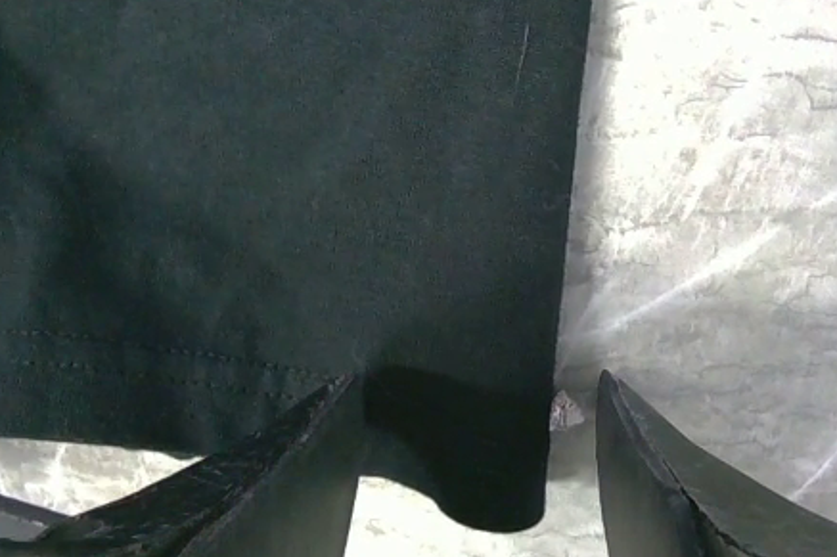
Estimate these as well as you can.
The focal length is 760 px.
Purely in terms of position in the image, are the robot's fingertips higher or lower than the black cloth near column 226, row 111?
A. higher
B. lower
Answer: B
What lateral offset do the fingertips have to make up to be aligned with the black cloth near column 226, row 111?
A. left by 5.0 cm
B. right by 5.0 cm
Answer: A
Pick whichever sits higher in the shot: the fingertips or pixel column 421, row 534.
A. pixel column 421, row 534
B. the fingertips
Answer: B
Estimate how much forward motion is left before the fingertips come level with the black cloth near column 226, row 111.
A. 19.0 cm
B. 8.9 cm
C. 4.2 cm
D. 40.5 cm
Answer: C
